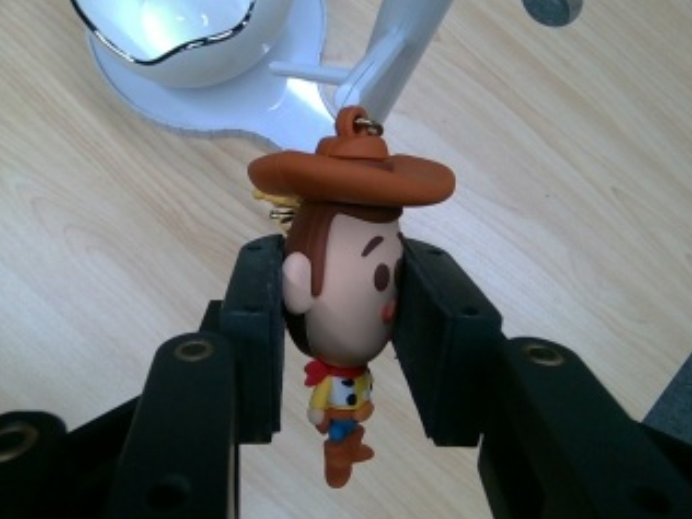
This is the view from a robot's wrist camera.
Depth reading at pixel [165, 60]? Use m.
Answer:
0.252
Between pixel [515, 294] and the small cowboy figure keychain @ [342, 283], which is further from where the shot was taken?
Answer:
pixel [515, 294]
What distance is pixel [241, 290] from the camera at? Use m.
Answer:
0.081
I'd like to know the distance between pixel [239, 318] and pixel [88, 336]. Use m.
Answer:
0.286
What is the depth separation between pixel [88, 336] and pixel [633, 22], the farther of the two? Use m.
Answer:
0.086
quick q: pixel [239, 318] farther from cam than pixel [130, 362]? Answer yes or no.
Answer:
No
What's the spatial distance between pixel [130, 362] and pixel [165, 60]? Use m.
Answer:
0.195
